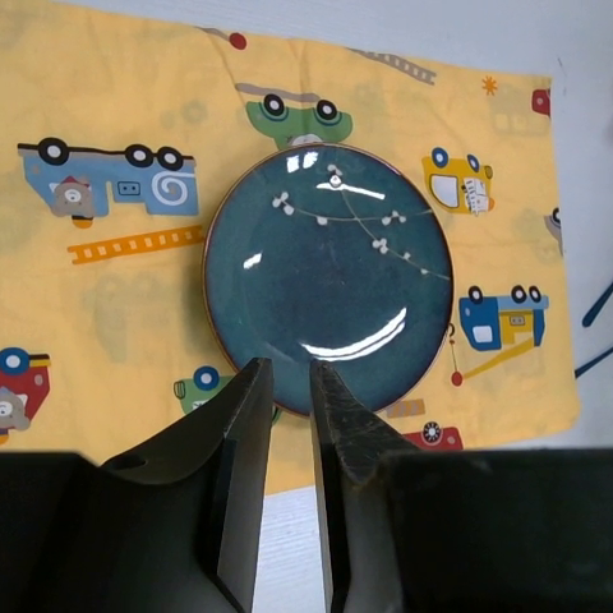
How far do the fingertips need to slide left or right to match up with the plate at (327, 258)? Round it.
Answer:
2 cm to the right.
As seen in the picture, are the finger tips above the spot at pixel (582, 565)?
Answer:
Yes.
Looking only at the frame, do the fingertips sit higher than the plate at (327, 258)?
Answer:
No.
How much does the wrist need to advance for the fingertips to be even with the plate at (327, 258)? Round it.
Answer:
21 cm.
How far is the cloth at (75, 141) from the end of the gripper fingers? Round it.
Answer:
28 cm.
